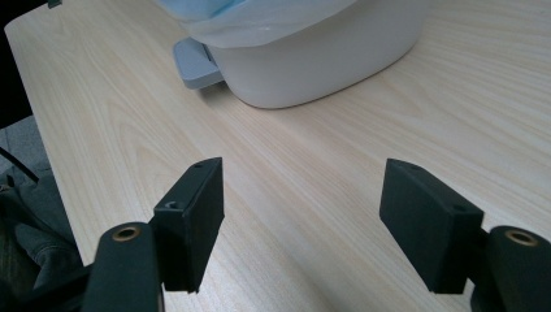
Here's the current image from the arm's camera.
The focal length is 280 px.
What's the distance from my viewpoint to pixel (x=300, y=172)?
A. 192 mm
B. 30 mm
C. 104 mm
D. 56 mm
A.

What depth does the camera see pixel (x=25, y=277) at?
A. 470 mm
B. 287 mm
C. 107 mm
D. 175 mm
B.

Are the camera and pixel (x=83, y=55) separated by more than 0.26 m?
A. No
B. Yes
B.

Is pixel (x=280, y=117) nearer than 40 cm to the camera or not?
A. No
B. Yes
B.

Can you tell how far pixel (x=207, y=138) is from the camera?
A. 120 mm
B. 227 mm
B.

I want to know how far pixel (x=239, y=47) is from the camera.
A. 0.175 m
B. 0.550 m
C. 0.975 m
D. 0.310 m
A.

